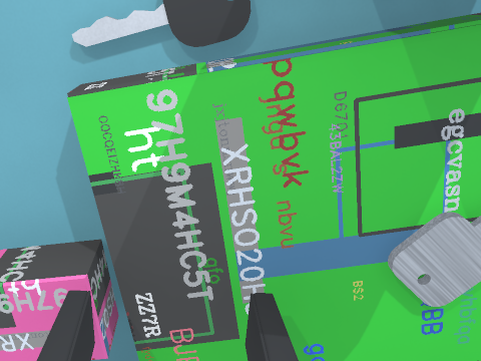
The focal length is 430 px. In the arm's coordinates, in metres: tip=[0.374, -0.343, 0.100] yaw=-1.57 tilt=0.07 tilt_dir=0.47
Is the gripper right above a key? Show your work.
Key: pixel (181, 20)
Where the gripper would land: (172, 297)
Error right in the image ≈ 0.001 m
Error up in the image ≈ 0.085 m
Image right, in the arm's axes = (cos(yaw), sin(yaw)) = (cos(-1.57), sin(-1.57)) = (0.001, -1.000)
Image up, in the arm's axes = (-sin(yaw), cos(yaw)) = (1.000, 0.001)
Move = error right × image right + error up × image up = 0.001 × (0.001, -1.000) + 0.085 × (1.000, 0.001) = (0.085, -0.001) m
Goal = tip + move = (0.374, -0.343) + (0.085, -0.001) = (0.459, -0.344) m
Distance to move = √(0.085² + (-0.001)²) = 0.085 m
Lined up (within 0.02 m)? 0.085 ≥ 0.02, so no
